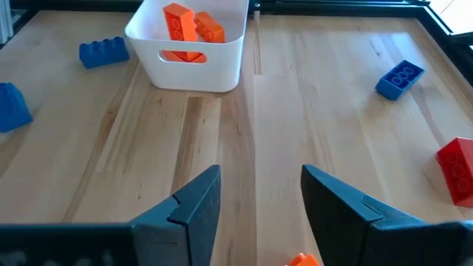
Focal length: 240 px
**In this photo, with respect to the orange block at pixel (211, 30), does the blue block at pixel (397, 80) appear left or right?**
right

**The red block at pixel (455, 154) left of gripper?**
No.

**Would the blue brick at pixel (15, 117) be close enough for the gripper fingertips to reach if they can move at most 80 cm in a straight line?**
Yes.

